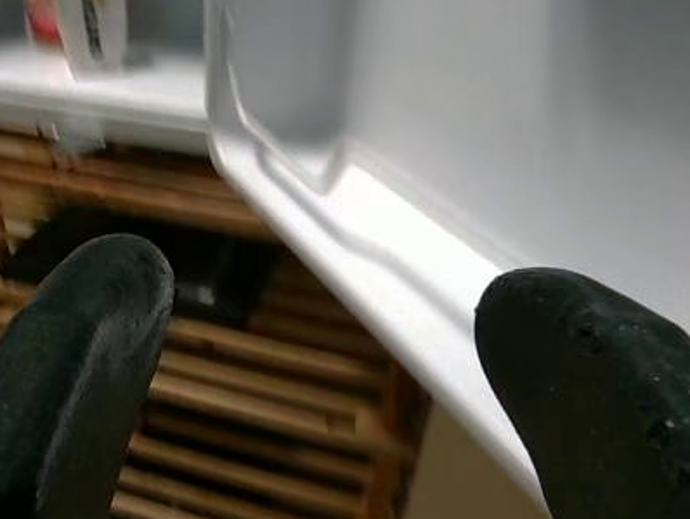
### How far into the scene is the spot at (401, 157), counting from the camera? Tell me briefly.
The distance from the camera to the spot at (401, 157) is 33.0 cm.

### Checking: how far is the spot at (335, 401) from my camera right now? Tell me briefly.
Along the camera's viewing axis, the spot at (335, 401) is 62.3 cm out.

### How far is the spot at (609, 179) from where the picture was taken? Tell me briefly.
Relative to the camera, the spot at (609, 179) sits at a depth of 22.8 cm.

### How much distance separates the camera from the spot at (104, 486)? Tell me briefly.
The spot at (104, 486) is at a depth of 7.6 cm.

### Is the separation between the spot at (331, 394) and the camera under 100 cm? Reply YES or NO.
YES.

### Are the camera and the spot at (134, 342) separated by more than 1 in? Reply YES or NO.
YES.

